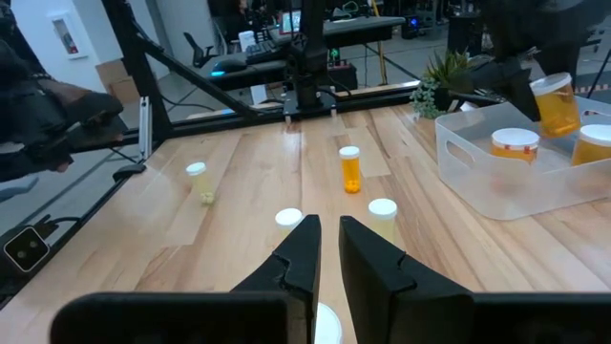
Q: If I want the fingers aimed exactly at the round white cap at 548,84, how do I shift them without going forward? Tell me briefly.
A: Go 26.9 cm right and 2.7 cm up.
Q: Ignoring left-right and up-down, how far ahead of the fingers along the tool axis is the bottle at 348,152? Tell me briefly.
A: 29.4 cm ahead.
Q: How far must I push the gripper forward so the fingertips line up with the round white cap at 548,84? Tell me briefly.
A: Looks like 27.3 cm.
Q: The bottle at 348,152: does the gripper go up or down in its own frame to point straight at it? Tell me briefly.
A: Go down.
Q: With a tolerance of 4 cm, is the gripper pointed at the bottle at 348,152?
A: no
